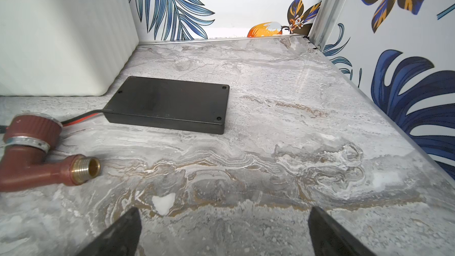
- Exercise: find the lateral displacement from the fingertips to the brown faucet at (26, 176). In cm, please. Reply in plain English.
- Looks like 17.9 cm to the left.
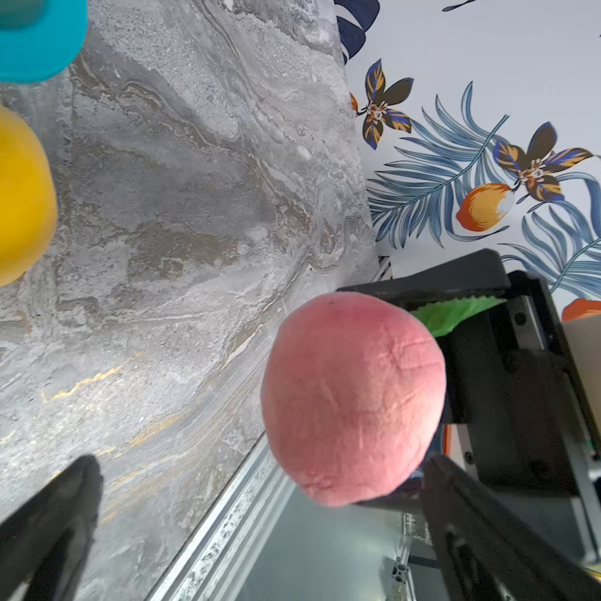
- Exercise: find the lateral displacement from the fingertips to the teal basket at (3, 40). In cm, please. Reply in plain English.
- Looks like 7.7 cm to the left.
